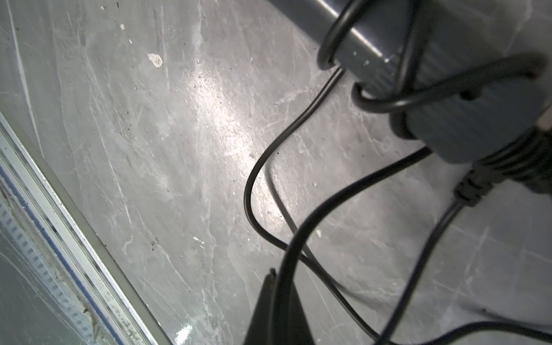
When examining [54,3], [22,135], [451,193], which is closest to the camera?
[451,193]

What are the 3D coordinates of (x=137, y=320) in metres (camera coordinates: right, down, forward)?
(-0.171, 0.169, 0.273)

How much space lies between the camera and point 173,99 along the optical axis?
0.17m

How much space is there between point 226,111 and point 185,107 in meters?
0.04

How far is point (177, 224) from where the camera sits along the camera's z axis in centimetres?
20.9

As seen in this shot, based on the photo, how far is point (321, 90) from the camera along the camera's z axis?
14.0 centimetres

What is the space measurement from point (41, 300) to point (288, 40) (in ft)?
1.55

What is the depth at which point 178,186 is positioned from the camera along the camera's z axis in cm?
19.6

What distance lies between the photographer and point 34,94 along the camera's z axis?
0.702 ft

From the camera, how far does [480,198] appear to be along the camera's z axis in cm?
13.1

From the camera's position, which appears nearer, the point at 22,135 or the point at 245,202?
the point at 245,202

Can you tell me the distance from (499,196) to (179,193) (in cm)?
22.8

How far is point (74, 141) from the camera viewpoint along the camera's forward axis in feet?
0.71

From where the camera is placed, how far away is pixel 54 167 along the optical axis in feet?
0.78

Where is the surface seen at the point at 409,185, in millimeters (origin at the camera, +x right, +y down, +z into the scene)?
(85, 7, 142)

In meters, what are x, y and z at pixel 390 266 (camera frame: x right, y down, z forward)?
(0.082, 0.062, 0.162)

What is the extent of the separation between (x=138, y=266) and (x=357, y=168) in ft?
0.82

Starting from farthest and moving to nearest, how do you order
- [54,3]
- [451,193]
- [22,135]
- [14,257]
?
[14,257], [22,135], [54,3], [451,193]

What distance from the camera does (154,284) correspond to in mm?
245

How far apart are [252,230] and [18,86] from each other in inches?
11.00

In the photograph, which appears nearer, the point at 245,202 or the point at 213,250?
the point at 245,202

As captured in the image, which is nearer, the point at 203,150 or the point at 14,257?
the point at 203,150

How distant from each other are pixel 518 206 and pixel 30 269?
530 millimetres
